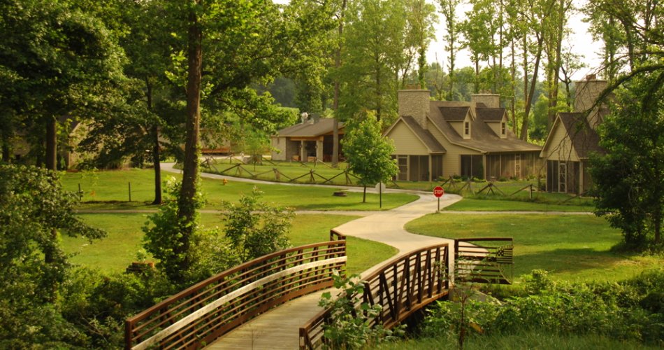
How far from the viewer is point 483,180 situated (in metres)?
54.0

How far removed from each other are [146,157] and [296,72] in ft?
37.4

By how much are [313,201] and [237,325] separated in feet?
95.7

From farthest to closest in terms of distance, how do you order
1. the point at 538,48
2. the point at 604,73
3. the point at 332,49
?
the point at 538,48
the point at 332,49
the point at 604,73

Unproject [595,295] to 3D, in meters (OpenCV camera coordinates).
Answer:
(6.24, 2.86, 16.55)

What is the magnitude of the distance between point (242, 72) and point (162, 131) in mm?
7946

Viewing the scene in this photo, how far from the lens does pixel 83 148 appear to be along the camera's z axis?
3547 cm

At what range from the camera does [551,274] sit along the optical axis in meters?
20.3

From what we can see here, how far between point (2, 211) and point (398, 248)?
14825 millimetres

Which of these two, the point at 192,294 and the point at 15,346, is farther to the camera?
the point at 192,294

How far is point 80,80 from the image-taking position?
50.8 feet

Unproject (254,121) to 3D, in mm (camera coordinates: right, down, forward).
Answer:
(-3466, -2378, 31016)

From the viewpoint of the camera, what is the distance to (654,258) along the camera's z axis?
23.0 m

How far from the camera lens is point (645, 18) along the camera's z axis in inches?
595

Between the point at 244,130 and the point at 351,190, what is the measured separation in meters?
10.3

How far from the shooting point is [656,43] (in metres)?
13.2

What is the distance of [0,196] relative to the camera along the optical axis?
511 inches

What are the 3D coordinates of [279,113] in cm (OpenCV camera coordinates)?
(-248, -288, 3281)

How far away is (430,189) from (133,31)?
25.4 metres

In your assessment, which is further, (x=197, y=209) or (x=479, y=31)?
(x=479, y=31)

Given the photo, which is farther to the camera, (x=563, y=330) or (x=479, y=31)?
(x=479, y=31)

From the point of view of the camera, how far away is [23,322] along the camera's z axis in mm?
11859

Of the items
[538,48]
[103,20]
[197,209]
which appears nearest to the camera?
[197,209]
